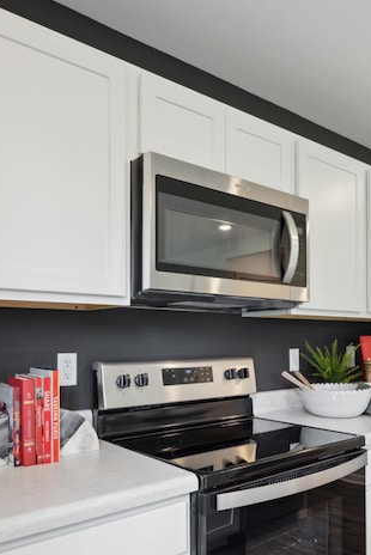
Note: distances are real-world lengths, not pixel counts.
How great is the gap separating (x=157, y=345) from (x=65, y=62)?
3.35ft

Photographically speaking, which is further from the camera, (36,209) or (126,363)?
(126,363)

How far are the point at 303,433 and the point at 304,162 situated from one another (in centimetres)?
113

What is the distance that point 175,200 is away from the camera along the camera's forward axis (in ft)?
5.52

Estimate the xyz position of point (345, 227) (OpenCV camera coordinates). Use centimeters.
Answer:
(75, -22, 241)

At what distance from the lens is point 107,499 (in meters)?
1.08

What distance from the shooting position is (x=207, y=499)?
123cm

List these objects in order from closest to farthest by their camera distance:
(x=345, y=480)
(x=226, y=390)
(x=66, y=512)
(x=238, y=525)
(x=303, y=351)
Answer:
1. (x=66, y=512)
2. (x=238, y=525)
3. (x=345, y=480)
4. (x=226, y=390)
5. (x=303, y=351)

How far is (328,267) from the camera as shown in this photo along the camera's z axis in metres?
2.31

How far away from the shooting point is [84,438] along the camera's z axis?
60.9 inches

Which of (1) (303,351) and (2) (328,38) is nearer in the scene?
(2) (328,38)

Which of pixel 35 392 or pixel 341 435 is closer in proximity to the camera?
pixel 35 392

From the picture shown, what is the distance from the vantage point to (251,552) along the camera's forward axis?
1321mm

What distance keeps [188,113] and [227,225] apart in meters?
0.40

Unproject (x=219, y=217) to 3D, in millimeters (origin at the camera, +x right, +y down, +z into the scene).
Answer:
(119, -194, 1790)

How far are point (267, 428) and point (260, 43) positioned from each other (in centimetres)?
153

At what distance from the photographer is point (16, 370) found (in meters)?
1.70

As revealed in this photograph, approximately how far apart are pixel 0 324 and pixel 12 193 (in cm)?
48

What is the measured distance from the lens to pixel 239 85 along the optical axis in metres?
2.52

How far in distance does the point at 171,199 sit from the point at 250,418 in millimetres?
1054

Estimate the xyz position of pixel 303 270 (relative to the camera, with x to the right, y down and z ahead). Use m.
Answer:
(0.46, -0.02, 2.01)

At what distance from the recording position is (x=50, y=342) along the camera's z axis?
1.78 m

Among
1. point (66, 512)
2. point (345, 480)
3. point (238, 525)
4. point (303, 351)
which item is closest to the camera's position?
point (66, 512)
